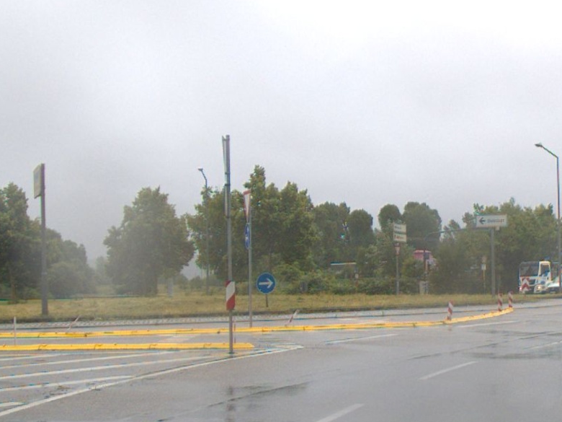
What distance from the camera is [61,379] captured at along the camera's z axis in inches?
647

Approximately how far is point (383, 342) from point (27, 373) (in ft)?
26.2

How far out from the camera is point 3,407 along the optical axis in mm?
13252

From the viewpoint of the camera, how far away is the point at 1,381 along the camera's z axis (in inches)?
640

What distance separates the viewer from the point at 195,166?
2100cm

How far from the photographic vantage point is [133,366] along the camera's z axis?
1842 centimetres

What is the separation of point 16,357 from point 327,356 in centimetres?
522

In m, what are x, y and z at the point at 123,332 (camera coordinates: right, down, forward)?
(-3.50, 2.61, 26.72)

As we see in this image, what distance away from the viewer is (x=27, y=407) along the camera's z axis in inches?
515

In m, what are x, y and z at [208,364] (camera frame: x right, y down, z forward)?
(-1.13, 2.31, 18.53)

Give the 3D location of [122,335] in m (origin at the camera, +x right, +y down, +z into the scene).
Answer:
(-3.53, 2.68, 26.71)

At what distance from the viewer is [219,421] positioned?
20827mm

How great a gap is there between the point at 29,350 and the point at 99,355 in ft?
6.71

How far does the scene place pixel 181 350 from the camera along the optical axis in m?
21.9

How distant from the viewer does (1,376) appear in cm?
1670

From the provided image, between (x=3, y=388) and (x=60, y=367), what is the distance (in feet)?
9.91
